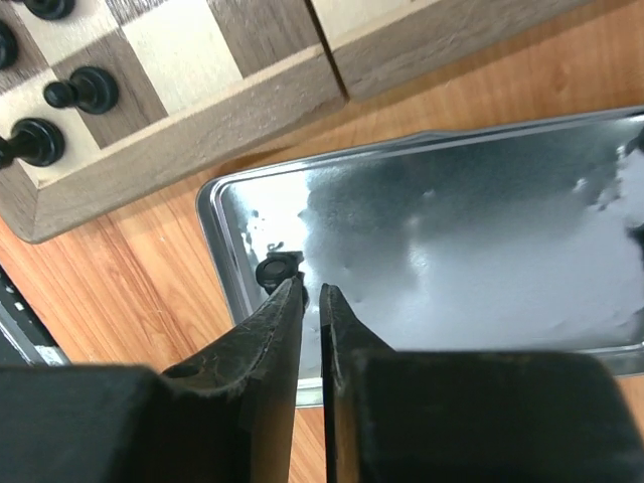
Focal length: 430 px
1. Say the depth of the spot at 140,218.
Options: 33.8 centimeters | 58.8 centimeters | 11.2 centimeters | 19.4 centimeters
19.4 centimeters
2. Need depth of the spot at 405,103 from the camera.
Options: 9.0 centimeters | 16.4 centimeters
16.4 centimeters
3. How far away from the viewer does the spot at 286,210 sit?
Options: 8.5 centimeters | 27.2 centimeters | 18.4 centimeters | 12.5 centimeters
18.4 centimeters
4. What distance separates the spot at 508,225 from the camera?
Options: 17.7 centimeters | 25.2 centimeters
17.7 centimeters
5. distance from camera to the spot at 518,197?
Options: 8.2 centimeters | 36.0 centimeters | 17.2 centimeters | 3.9 centimeters
17.2 centimeters
